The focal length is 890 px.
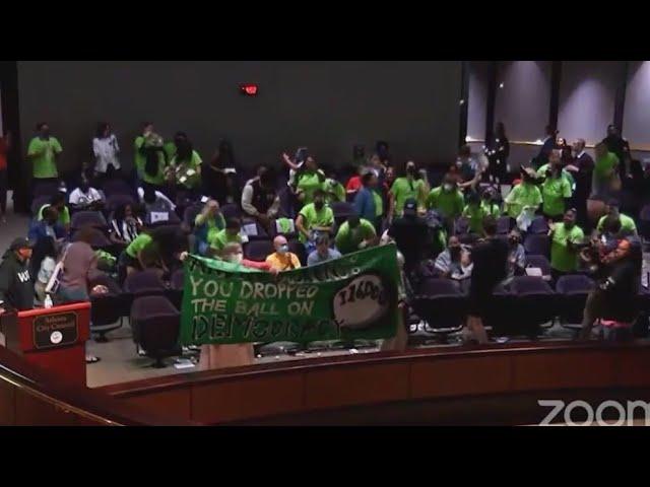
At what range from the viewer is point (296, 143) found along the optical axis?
18219mm

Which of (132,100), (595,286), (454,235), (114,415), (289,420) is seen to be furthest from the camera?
(132,100)

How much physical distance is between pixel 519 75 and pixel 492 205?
12.3 metres

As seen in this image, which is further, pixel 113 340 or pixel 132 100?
pixel 132 100

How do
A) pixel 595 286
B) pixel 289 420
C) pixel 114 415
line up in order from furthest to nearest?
pixel 595 286
pixel 289 420
pixel 114 415

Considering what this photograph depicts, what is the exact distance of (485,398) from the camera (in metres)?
8.57

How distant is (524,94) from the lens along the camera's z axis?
23719 mm

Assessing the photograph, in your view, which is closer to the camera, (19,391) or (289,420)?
(19,391)

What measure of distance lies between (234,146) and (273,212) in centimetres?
527

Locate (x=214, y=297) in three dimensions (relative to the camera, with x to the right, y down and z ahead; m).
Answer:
(-1.01, 0.50, 8.11)

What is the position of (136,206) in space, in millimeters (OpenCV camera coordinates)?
(-2480, -488, 11680)

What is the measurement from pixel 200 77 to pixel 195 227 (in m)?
6.84

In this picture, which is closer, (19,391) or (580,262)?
(19,391)

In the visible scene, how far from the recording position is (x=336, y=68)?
1830 cm

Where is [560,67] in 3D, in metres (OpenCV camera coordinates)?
(5.96, -4.47, 22.50)

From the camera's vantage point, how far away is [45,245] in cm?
956

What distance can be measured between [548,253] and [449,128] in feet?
26.1

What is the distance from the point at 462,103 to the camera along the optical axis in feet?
65.4

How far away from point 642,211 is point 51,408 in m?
13.2

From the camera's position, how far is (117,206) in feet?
41.3

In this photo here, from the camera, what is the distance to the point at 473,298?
972 cm

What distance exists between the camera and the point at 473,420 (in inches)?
338

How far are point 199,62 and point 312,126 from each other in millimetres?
2673
